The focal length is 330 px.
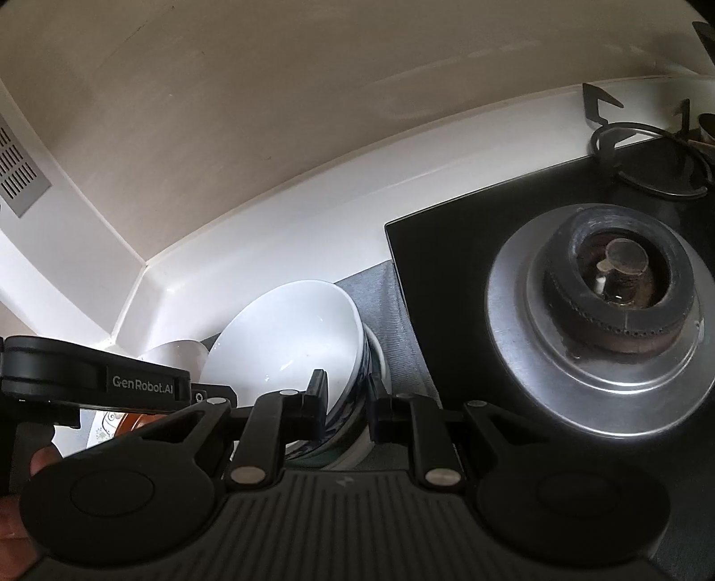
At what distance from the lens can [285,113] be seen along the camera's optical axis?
0.328 m

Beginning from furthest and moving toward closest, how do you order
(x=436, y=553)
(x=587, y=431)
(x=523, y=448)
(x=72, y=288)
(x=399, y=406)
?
(x=72, y=288) > (x=587, y=431) > (x=399, y=406) > (x=523, y=448) > (x=436, y=553)

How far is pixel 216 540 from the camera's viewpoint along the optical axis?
3.8cm

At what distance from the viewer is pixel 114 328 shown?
0.375 meters

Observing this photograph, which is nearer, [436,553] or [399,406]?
[436,553]

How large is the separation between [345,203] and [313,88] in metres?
0.149

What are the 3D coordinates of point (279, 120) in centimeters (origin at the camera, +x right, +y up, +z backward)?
(-7.7, 20.3, -33.3)

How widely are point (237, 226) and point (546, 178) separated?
0.376 m

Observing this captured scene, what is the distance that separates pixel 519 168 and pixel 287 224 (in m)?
0.291

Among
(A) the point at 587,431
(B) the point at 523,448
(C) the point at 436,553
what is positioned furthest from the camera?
(A) the point at 587,431

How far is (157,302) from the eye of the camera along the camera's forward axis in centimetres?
45.7

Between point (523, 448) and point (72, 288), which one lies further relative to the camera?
point (72, 288)

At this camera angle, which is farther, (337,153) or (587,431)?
(337,153)

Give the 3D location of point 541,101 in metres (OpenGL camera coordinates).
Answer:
(0.240, 0.246, -0.305)

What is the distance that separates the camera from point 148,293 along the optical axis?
0.446m

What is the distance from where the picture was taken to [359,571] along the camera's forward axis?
35 millimetres

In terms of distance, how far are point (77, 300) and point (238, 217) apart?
0.246 m

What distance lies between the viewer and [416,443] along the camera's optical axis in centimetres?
7.0

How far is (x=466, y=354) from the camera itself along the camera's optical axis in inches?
8.43

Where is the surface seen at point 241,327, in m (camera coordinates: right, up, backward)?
(-0.067, -0.017, -0.205)

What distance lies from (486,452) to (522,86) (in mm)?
422

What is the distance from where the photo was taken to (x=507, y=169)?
32.1 cm

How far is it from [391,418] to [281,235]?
362mm
